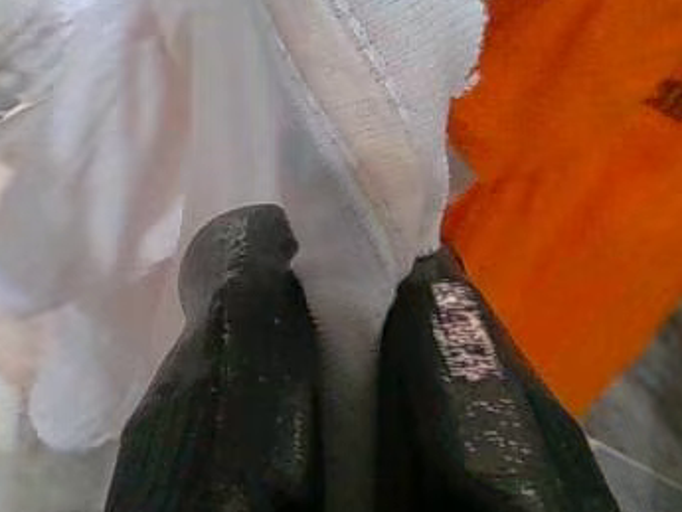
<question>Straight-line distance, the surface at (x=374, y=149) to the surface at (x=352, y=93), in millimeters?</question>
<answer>About 5 mm</answer>
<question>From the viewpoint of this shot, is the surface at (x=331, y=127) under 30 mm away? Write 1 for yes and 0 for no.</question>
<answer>0</answer>
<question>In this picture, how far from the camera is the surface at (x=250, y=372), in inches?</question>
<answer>About 2.4 in</answer>
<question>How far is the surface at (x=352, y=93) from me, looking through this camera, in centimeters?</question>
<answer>About 6.7 cm</answer>
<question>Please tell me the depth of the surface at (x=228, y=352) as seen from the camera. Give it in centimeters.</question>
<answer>About 6.3 cm</answer>
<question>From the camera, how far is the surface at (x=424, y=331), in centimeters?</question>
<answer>About 6.7 cm</answer>
